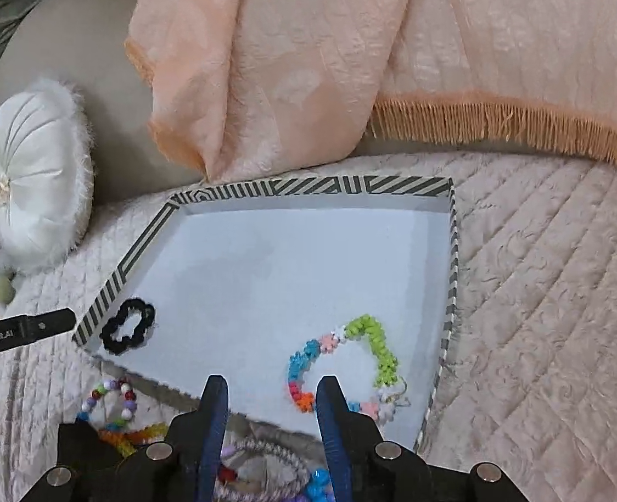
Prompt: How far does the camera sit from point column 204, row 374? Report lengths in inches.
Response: 9.7 in.

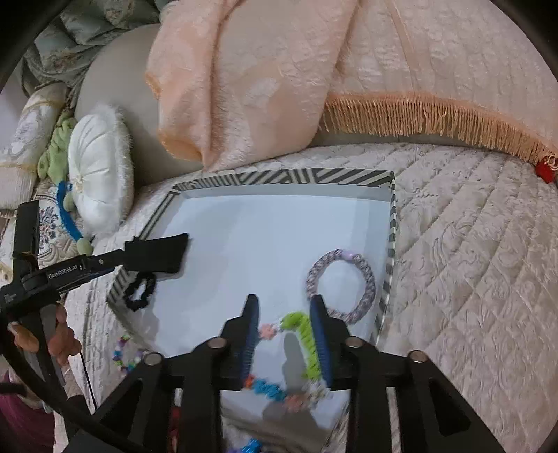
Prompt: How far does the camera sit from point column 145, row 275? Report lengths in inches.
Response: 10.5 in.

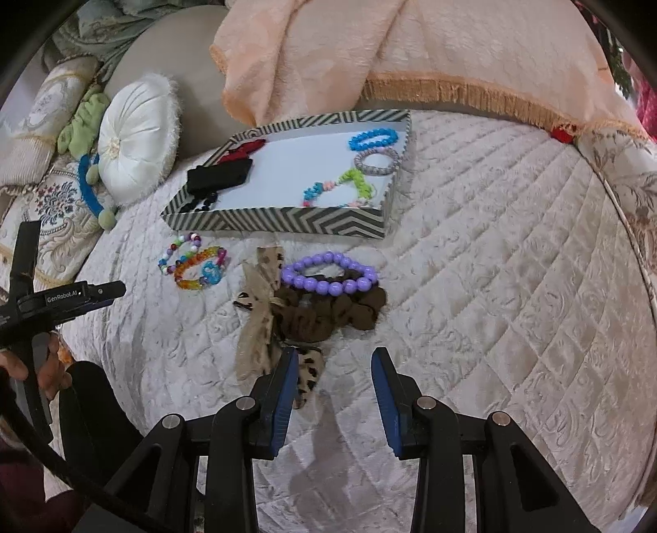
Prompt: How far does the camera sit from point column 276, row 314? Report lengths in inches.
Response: 6.3 in.

